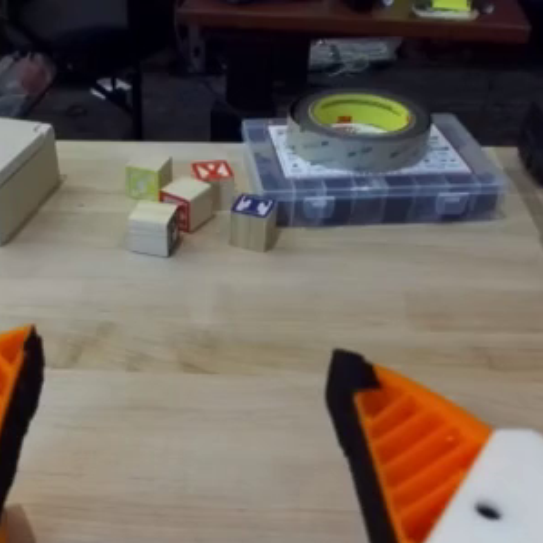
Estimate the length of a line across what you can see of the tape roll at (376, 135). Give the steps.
Real size ≈ 10.8 cm
Edges: (287, 130), (429, 130)
Size in pixels = 429 - 287 = 142 px
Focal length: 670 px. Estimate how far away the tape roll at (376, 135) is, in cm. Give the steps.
Distance = focal length · real size / size in pixels = 670 · 10.8 / 142 = 51.0 cm
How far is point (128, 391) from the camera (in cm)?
38.8
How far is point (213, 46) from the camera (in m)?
3.140
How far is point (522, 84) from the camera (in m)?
2.999
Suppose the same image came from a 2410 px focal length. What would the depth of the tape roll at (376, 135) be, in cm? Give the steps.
Distance = focal length · real size / size in pixels = 2410 · 10.8 / 142 = 183.3 cm
